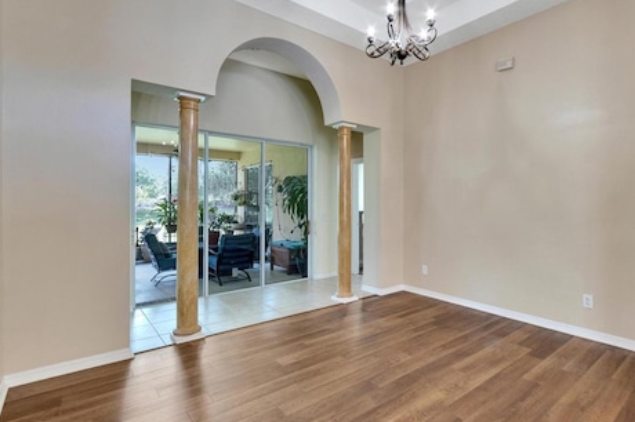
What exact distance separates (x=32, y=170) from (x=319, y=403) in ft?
9.35

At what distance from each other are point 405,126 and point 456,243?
6.64ft

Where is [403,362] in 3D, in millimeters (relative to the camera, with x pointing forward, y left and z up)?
(3025, -786, -1332)

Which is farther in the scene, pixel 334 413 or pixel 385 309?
pixel 385 309

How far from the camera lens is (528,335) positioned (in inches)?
134

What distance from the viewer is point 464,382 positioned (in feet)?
8.59

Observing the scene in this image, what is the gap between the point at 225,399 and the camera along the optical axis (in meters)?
2.64

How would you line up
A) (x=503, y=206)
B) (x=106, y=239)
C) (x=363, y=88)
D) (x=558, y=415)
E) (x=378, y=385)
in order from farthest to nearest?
1. (x=363, y=88)
2. (x=503, y=206)
3. (x=106, y=239)
4. (x=378, y=385)
5. (x=558, y=415)

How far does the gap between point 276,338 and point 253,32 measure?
3373mm

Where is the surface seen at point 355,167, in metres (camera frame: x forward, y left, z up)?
(6.85, -0.81, 0.88)

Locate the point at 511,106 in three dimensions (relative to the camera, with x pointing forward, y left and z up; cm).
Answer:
(383, -235, 126)

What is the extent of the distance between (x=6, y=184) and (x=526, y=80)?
4.98m

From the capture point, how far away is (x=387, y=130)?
5.22 m

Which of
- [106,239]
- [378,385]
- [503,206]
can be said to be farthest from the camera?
[503,206]

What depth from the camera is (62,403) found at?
9.02ft

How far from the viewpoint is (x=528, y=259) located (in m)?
3.74

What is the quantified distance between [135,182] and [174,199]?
0.55 meters

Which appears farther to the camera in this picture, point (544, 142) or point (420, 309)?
point (420, 309)

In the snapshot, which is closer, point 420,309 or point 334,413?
point 334,413

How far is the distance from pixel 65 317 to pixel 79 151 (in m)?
1.39

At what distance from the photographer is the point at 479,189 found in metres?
4.23

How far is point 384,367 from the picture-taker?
2949 millimetres

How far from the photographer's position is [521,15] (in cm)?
366
